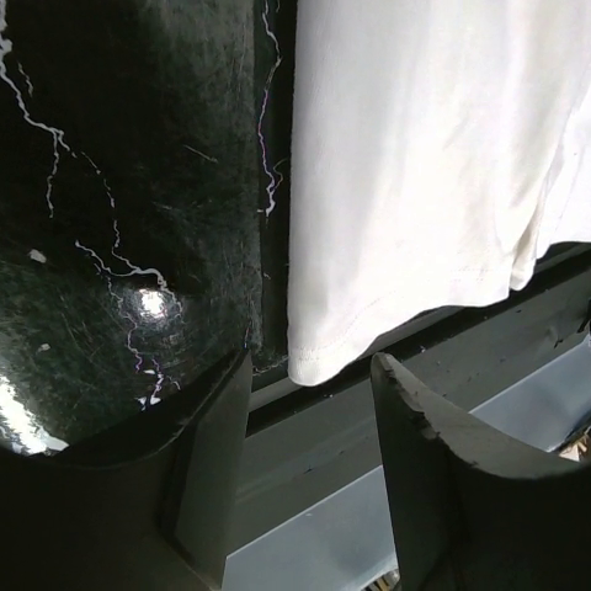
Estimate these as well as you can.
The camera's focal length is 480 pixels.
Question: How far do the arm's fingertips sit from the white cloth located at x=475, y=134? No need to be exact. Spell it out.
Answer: Four inches

